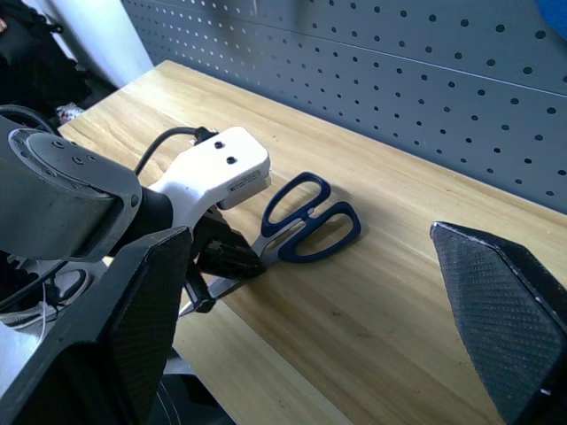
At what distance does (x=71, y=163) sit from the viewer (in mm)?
178

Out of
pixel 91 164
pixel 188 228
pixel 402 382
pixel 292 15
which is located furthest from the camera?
pixel 292 15

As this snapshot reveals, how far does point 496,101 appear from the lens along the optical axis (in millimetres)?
286

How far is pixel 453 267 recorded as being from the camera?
92 millimetres

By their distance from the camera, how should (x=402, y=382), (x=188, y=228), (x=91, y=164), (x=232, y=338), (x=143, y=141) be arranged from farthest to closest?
(x=143, y=141), (x=232, y=338), (x=402, y=382), (x=91, y=164), (x=188, y=228)

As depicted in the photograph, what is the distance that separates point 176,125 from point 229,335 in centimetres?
32.4

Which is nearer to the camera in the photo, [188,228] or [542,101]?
[188,228]

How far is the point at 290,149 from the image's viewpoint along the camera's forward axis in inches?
16.15

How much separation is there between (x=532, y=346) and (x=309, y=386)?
0.21 meters

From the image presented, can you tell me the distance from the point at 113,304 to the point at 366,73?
1.188 ft

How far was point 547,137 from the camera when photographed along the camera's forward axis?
0.912 ft

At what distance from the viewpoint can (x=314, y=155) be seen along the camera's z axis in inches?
15.54

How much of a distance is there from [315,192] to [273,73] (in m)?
0.21

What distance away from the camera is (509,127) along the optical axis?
11.59 inches

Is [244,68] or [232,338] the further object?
[244,68]

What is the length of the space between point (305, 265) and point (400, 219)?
0.317 feet

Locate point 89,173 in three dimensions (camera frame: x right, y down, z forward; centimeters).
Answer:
(-9.8, -2.0, 18.3)

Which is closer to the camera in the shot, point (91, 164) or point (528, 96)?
point (91, 164)

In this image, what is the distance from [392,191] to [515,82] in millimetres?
131

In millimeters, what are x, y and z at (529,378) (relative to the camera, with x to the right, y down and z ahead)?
(48, 32, 64)

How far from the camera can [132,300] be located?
0.07 m

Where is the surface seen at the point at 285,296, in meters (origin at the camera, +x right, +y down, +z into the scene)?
(0.008, 0.073, 0.296)

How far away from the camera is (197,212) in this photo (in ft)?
0.74
